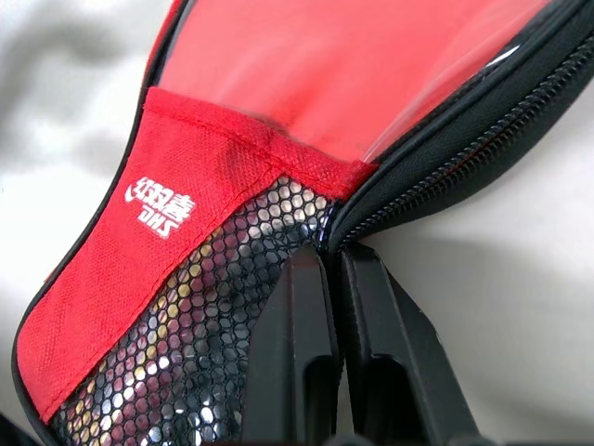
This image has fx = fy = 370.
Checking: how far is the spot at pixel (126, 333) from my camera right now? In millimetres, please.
Estimated at 112 millimetres.

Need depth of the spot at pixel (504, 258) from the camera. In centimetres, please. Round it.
Its depth is about 10 centimetres.

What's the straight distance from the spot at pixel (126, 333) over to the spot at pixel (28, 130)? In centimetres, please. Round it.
approx 20 centimetres

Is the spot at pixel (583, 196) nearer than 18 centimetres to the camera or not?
Yes.

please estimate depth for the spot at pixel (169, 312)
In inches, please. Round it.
The spot at pixel (169, 312) sits about 4 inches away.

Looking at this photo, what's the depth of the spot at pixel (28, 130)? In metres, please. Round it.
About 0.24 metres.

